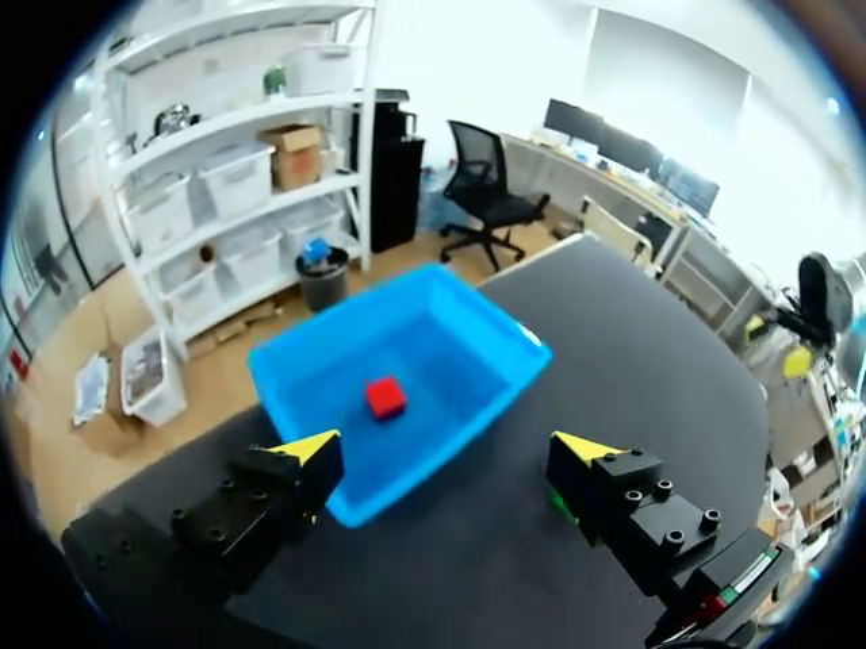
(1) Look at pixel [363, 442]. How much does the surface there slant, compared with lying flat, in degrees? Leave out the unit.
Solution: 2
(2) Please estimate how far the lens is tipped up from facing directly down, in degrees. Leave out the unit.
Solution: 44
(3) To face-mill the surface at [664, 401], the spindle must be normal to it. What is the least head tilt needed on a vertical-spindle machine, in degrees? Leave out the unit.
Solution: 0
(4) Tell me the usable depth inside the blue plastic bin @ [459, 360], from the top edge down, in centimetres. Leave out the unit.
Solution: 7.0
